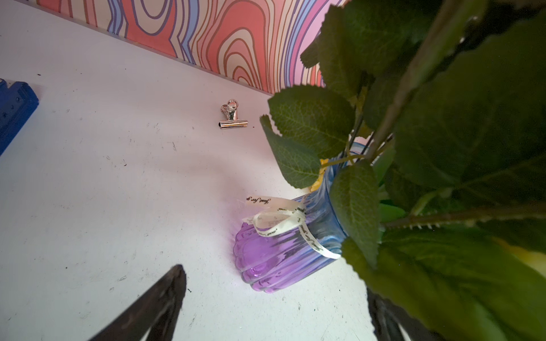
**Question:** My fingers need to get to the silver binder clip. Left or right, up or down, forward or back, by how much each?
**Answer:** 9.4 cm left, 0.9 cm up and 35.0 cm forward

**Question:** How much approach distance remains between the fingertips and the printed cream ribbon?
**Answer:** 7.6 cm

